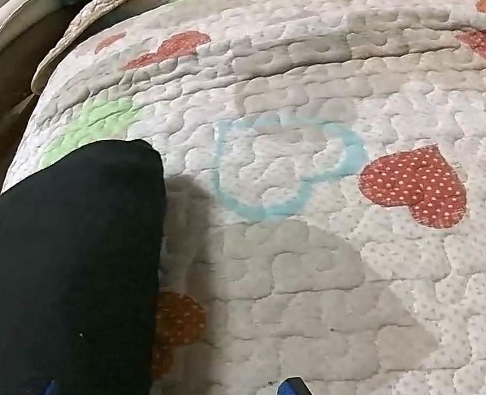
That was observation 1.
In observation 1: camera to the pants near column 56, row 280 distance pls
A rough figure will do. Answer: ~14cm
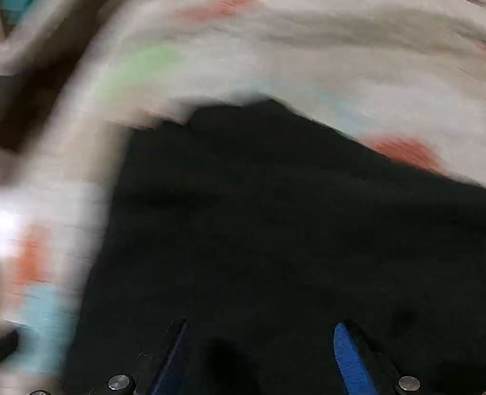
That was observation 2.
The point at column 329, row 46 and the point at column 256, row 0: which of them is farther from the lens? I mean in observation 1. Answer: The point at column 256, row 0
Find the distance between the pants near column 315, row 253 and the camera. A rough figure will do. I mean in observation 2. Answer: ~14cm
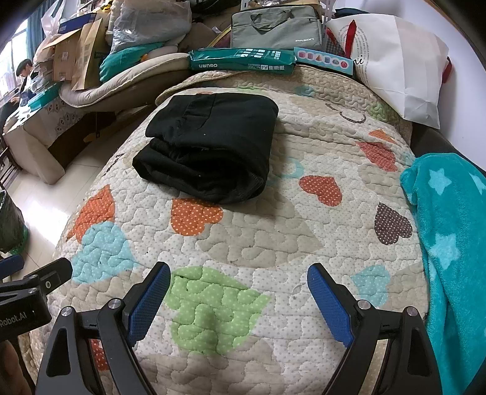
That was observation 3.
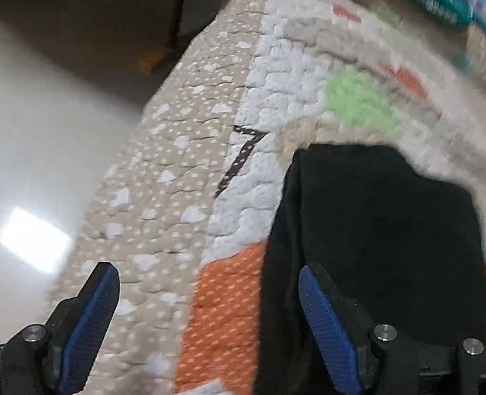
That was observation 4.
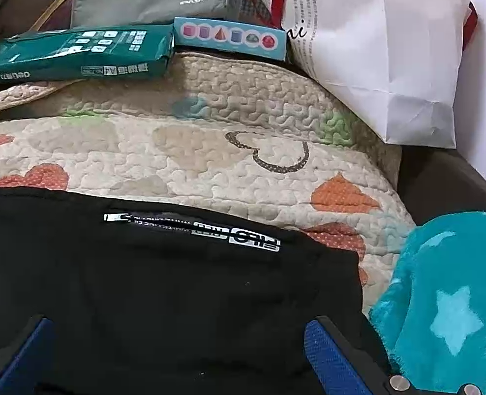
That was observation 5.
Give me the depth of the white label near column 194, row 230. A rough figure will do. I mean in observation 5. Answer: ~25cm
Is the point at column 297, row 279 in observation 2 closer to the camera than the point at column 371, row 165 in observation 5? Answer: Yes
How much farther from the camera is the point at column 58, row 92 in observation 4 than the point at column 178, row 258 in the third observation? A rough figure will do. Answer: 41cm
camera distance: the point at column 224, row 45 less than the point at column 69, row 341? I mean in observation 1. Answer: No
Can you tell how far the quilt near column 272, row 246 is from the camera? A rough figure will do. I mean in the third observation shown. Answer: ~19cm
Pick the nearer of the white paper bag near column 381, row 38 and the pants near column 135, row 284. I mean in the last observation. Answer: The pants
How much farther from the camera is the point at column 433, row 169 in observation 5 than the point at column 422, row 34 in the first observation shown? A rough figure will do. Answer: 16cm
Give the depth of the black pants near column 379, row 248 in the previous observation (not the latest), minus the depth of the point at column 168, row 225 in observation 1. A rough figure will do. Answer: -5cm
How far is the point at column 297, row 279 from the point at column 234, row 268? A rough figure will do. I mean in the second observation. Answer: ~3cm
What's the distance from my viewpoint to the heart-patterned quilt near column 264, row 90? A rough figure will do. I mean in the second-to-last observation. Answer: ~26cm
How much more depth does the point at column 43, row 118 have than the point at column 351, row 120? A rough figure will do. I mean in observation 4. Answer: ~27cm
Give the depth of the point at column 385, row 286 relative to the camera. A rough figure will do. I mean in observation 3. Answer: ~16cm
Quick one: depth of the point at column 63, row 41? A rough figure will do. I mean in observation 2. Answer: ~48cm
